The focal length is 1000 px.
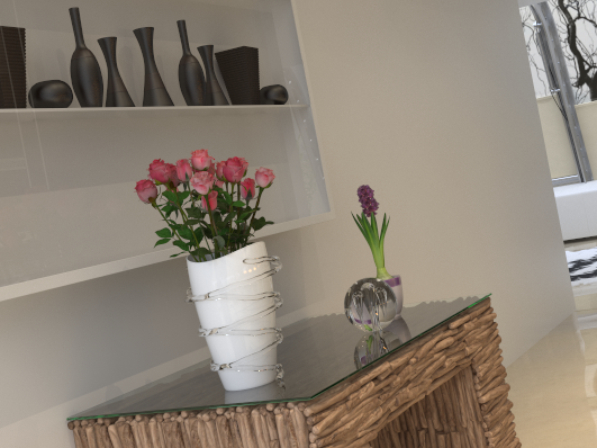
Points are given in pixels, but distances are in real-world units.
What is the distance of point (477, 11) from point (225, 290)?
14.6ft

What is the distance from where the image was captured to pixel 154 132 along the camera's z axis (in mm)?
3039

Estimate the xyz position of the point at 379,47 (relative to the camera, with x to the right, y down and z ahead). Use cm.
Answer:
(41, -89, 502)

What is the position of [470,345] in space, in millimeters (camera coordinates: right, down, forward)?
(582, 409, 3364)

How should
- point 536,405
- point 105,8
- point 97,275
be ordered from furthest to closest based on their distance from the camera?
point 536,405, point 105,8, point 97,275

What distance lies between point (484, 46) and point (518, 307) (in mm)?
1732

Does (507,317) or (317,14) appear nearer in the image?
(317,14)

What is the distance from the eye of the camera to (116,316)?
3028 mm

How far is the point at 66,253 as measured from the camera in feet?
8.68

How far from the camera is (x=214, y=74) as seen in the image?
11.0ft

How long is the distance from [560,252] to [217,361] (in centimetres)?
513

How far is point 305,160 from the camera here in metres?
3.82

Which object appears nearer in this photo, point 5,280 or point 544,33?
point 5,280

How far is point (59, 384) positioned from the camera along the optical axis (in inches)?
110

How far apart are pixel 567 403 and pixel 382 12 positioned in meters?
2.17

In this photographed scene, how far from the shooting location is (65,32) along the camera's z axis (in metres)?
2.76

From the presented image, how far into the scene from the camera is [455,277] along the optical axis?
544 cm

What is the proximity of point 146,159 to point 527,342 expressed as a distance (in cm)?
399

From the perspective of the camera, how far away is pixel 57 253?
2616 millimetres

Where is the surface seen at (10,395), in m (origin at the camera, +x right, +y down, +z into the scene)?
(-0.74, 0.44, 2.64)

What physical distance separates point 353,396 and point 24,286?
0.87 metres

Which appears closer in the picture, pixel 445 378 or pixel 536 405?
pixel 445 378

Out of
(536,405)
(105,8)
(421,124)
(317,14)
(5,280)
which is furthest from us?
(421,124)
